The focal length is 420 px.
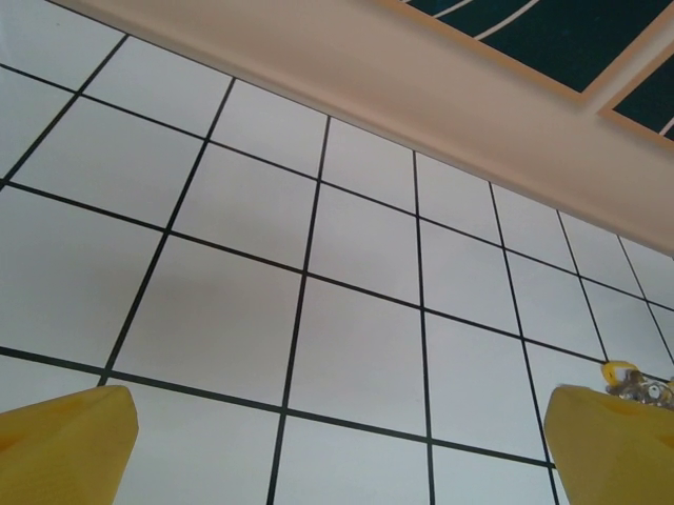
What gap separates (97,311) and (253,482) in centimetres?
12.9

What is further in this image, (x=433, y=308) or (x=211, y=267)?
(x=433, y=308)

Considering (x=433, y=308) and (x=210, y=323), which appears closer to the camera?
(x=210, y=323)

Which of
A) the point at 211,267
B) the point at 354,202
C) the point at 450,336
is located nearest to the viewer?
the point at 211,267

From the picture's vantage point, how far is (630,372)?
382 millimetres

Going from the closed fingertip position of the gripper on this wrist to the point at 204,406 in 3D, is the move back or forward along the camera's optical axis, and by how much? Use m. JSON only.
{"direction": "forward", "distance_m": 0.137}

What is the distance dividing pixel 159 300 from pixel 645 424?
0.243 metres

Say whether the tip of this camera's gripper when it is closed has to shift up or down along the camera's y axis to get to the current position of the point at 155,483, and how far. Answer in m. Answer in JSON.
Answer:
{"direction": "down", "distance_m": 0.078}

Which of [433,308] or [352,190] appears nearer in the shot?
[433,308]

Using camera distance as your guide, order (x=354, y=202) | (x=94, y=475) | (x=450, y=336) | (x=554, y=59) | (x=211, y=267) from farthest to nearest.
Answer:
(x=554, y=59) → (x=354, y=202) → (x=450, y=336) → (x=211, y=267) → (x=94, y=475)

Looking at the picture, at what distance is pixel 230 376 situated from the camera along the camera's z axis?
0.245 metres

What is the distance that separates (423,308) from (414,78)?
0.826 feet

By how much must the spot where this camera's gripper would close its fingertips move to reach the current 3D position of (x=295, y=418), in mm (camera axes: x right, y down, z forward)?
(-25, 63, 153)

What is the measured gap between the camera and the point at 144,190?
11.56 inches

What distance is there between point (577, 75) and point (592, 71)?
1.3cm

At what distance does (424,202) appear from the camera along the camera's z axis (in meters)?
0.410

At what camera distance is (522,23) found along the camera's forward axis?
387mm

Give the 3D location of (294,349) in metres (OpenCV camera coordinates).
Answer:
(-0.026, 0.062, 0.271)

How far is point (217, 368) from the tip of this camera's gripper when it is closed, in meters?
0.170

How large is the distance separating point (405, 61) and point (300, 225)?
0.221m

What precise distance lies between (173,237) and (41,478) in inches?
9.04

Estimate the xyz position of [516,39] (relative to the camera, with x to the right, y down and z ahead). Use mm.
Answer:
(175, -208, 398)

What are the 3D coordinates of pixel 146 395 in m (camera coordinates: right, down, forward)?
(-0.101, 0.076, 0.223)

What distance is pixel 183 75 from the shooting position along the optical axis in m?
0.378

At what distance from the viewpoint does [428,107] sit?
0.462 meters

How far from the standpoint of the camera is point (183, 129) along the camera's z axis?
0.340m

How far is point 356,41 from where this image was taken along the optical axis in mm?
413
